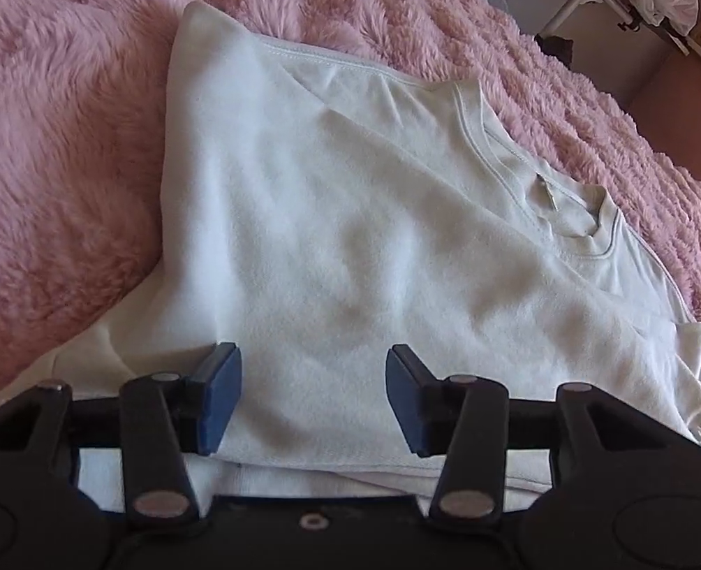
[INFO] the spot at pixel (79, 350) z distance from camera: 5.3 in.
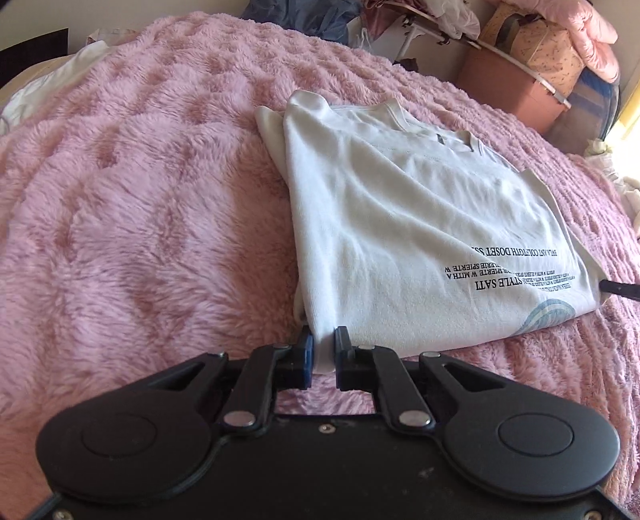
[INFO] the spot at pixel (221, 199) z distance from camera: 7.5 in.
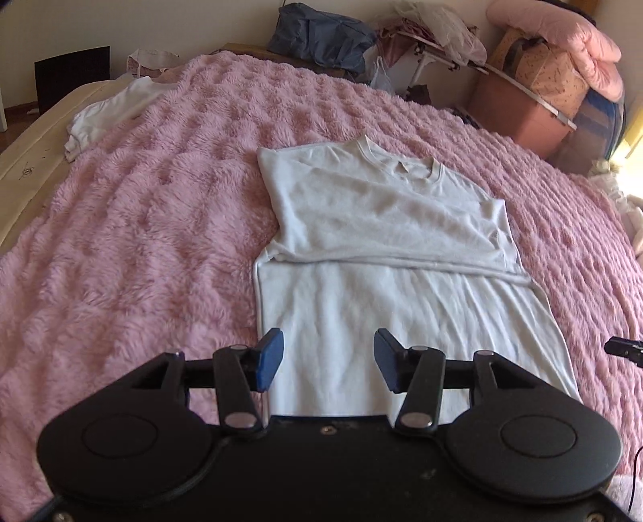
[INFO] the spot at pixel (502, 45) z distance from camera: 45.4 in.
